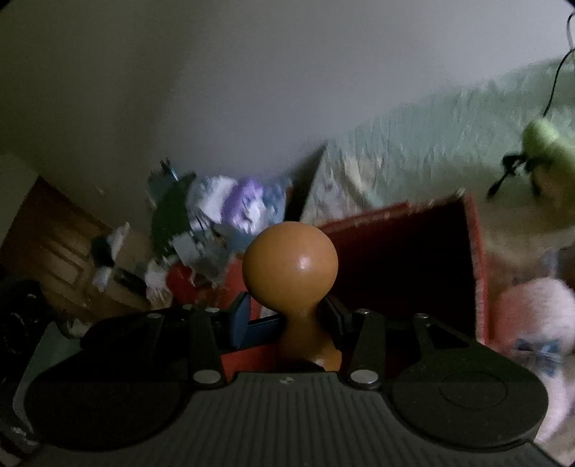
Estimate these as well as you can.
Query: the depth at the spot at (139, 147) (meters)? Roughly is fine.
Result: About 0.84m.
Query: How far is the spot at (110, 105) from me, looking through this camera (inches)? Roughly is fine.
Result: About 27in.
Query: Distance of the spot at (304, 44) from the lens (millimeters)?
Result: About 409mm.
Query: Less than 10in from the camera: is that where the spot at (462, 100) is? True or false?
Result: False.
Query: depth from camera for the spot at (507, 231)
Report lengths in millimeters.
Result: About 219mm.
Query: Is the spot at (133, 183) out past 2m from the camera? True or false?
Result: False.
